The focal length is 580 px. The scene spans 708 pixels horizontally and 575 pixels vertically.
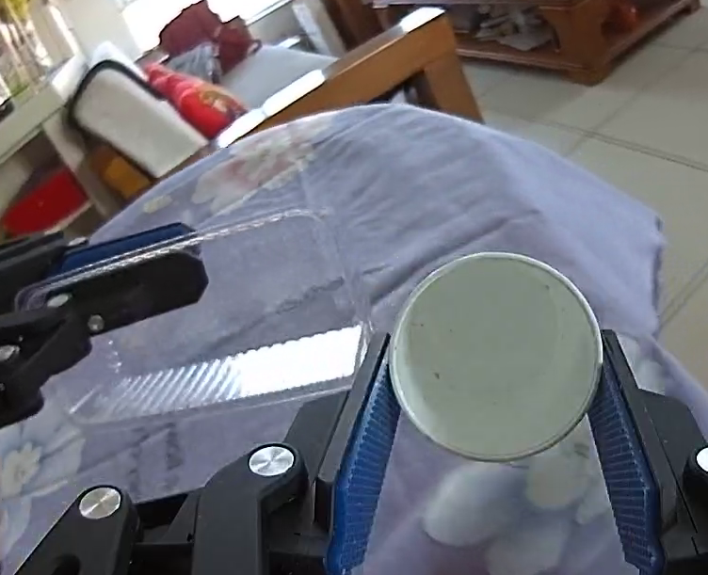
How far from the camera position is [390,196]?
15.97 inches

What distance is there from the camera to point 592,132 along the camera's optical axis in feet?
5.277

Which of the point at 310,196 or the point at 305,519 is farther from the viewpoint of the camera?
the point at 310,196

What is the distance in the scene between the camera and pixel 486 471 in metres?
0.223

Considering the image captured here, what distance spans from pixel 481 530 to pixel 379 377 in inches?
5.06

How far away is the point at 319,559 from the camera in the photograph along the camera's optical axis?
2.90 inches

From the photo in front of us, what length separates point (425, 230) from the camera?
13.93 inches

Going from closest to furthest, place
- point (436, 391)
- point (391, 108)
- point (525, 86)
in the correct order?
point (436, 391) → point (391, 108) → point (525, 86)

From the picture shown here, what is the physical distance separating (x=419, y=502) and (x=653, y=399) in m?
0.153

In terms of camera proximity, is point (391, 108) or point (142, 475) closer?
point (142, 475)

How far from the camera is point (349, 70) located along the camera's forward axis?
1.209 m

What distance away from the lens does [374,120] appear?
0.511 meters

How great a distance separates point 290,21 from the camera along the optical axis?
3.544 m

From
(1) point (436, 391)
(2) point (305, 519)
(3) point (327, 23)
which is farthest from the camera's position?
(3) point (327, 23)

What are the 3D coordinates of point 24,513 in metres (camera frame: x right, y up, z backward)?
(-0.241, -0.162, -0.345)

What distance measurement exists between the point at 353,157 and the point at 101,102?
2.902 feet

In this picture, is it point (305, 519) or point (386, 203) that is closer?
point (305, 519)

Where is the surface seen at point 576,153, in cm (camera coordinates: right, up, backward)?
(63.9, 38.5, -157.2)

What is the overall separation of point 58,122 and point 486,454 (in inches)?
53.84

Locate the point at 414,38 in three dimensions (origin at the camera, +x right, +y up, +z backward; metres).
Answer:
(0.124, 0.565, -1.241)

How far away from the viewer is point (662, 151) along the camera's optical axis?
1.394 m

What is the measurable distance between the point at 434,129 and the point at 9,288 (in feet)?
1.104

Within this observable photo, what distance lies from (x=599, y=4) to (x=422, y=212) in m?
1.762
